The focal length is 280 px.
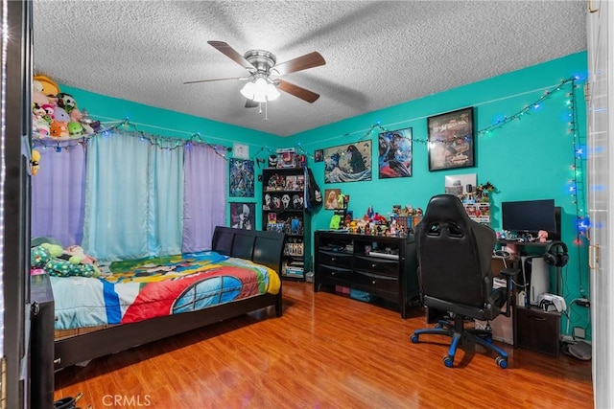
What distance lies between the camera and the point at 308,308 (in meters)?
3.32

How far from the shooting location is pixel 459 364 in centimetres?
212

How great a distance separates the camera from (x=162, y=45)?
238 cm

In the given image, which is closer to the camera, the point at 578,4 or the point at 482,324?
the point at 578,4

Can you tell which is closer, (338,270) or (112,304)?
(112,304)

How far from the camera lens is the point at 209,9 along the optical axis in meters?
1.96

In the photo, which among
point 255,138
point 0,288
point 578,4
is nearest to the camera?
point 0,288

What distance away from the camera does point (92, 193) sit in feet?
10.8

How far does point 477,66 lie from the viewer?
274 centimetres

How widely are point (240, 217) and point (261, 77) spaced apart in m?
2.75

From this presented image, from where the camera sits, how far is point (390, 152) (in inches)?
151

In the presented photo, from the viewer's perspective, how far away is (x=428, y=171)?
347cm

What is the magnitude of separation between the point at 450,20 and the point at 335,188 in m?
2.80

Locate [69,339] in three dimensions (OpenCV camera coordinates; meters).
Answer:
(-1.60, 0.91, 1.89)

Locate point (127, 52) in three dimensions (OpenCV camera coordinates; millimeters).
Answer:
(-1593, -1351, 2482)

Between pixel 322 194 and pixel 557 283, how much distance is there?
312 cm

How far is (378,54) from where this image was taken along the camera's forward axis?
2.52 metres

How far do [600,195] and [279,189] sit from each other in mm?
4024

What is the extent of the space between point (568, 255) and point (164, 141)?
469 centimetres

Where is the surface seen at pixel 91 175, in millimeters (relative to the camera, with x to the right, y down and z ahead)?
(-2532, -338, 3295)

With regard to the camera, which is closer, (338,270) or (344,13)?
(344,13)

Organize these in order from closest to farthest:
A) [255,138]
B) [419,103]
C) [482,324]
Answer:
[482,324], [419,103], [255,138]

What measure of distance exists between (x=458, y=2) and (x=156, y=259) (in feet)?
12.9
